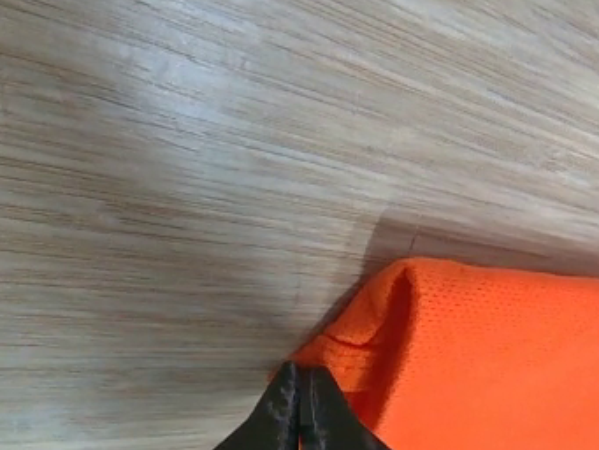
Prompt: Relative to the camera, is the point at (308, 188) nearer than the point at (436, 387)? Answer in JSON.
Response: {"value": true}

Prompt: Report the depth value at the point at (557, 426). In centimetres, please. Answer in JSON.
Response: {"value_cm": 22.0}

Prompt: The point at (348, 361) vs the point at (385, 74): how much deeper into the scene is the first? In centimetres, please. Answer in JSON.
Response: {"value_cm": 3.1}

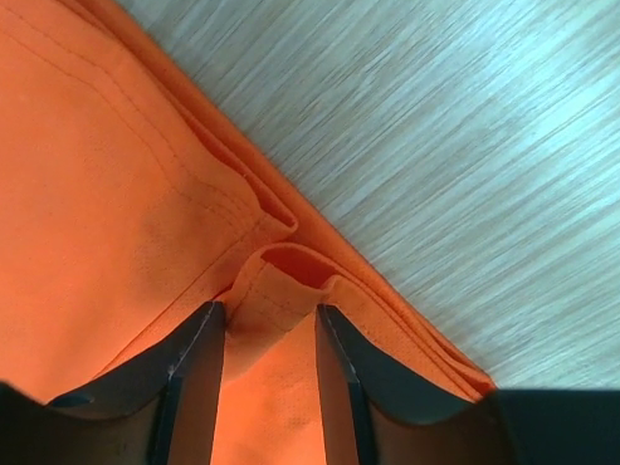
Prompt: Relative to the camera, is the point at (220, 60) nearer than the point at (331, 409)? Answer in JSON.
Response: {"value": false}

Prompt: Report the depth value at the point at (79, 253). In centimetres, please. Answer in JSON.
Response: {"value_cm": 15.8}

Prompt: The point at (569, 322) vs the point at (445, 65): how much deeper into the scene is the first? In centimetres, please. Answer in JSON.
Response: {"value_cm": 2.8}

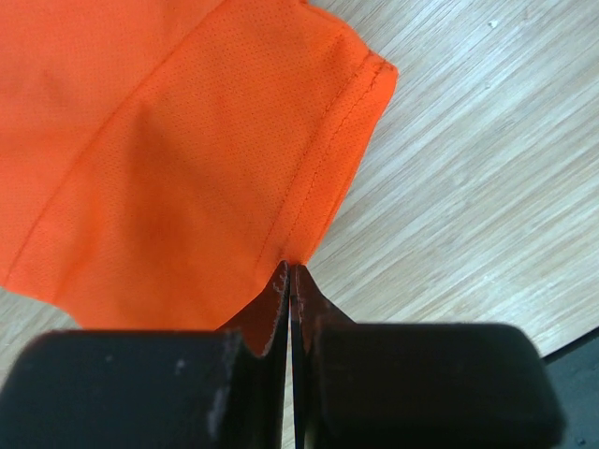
Prompt: Relative to the camera, is the point at (352, 57) nearer than the point at (58, 202)? Answer in JSON.
Response: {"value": true}

Prompt: Report the depth value at the point at (66, 73). In centimetres, please. Answer in JSON.
Response: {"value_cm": 13.6}

